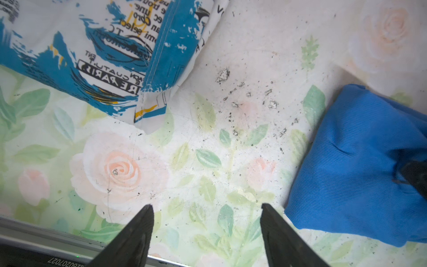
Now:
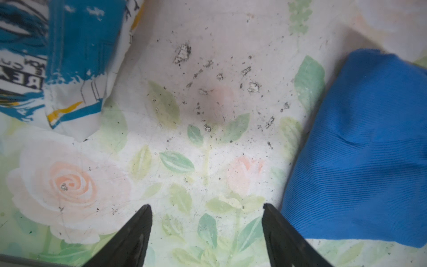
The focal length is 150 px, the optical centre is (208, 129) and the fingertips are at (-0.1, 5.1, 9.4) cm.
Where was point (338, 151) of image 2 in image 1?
[334, 157]
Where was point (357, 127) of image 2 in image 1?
[346, 140]
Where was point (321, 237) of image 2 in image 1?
[319, 228]
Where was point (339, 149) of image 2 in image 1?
[335, 155]
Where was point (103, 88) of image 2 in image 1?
[168, 96]
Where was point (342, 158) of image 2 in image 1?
[337, 163]
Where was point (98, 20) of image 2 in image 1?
[181, 52]
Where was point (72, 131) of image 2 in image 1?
[146, 126]
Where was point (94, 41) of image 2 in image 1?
[175, 65]
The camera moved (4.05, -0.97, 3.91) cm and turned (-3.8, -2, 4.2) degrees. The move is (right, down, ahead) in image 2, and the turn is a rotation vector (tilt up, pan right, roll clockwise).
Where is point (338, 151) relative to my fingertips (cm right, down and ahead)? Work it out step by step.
In image 1: (334, 157)
Lens distortion: small
Corrected for the turn = (334, 157) rotated by (3.8, 2, -4.2) degrees = (344, 138)
Disparity in y = 138 - 151 = -13 px
Pixels from centre = 138 - 129 = 9 px
Depth = (focal length * move down - pixels from centre * move ahead) / disparity = (150 * (-0.97) - 9 * 3.91) / (-13) = (-145.5 - 35.19) / (-13) = -180.69 / (-13) = 13.9 cm
Right of the camera = (x - centre x) * depth / focal length = (338 - 208) * 13.9 / 150 = 12.0 cm
Down from the camera = (y - centre y) * depth / focal length = (151 - 129) * 13.9 / 150 = 2.0 cm
Offset = (right, down, depth) - fingertips = (12.0, 2.0, 13.9) - (-0.1, 5.1, 9.4) = (12.1, -3.1, 4.5) cm
Would the fingertips close on that exact spot? no
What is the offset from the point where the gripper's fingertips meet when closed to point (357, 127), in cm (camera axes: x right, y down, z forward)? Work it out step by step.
In image 1: (346, 140)
Lens distortion: small
Corrected for the turn = (346, 140) rotated by (3.8, 2, -4.2) degrees = (356, 120)
Disparity in y = 120 - 127 = -7 px, too small to triangulate
Estimated depth ~ 12.4 cm
Right of the camera = (x - centre x) * depth / focal length = (357 - 208) * 12.4 / 150 = 12.3 cm
Down from the camera = (y - centre y) * depth / focal length = (127 - 129) * 12.4 / 150 = -0.2 cm
Offset = (right, down, depth) - fingertips = (12.3, -0.2, 12.4) - (-0.1, 5.1, 9.4) = (12.4, -5.3, 3.0) cm
Would the fingertips close on that exact spot? no
